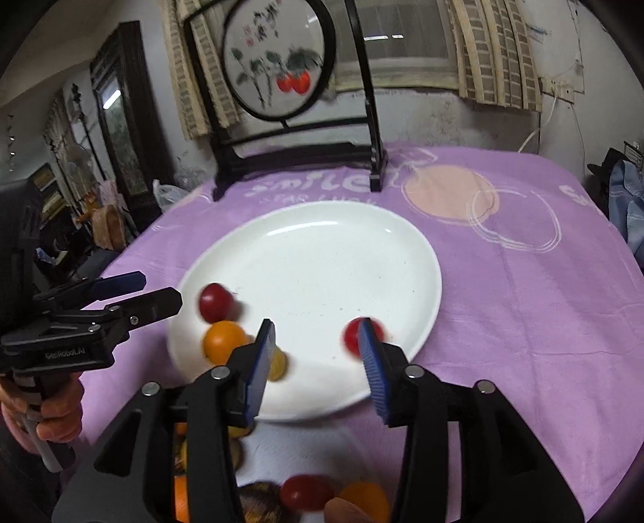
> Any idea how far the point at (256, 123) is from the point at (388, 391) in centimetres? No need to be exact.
126 cm
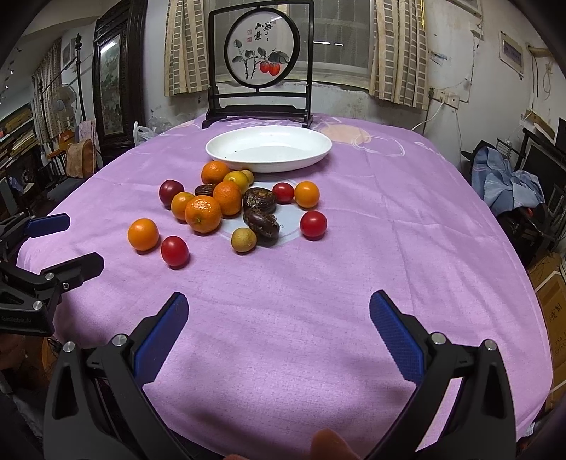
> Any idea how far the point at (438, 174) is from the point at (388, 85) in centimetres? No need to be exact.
70 cm
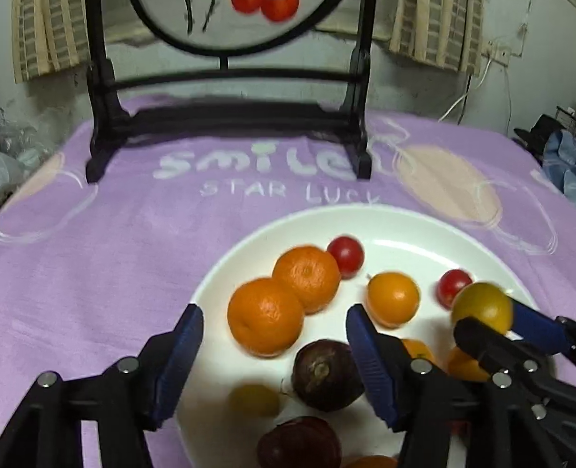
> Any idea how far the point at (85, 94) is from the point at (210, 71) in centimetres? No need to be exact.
87 cm
